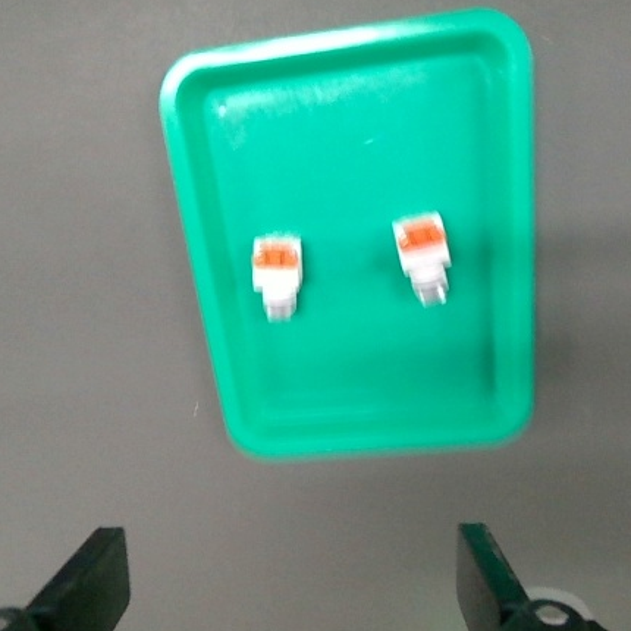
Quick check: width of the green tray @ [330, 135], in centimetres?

26.5 centimetres

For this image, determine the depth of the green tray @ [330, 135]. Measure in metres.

0.437 metres

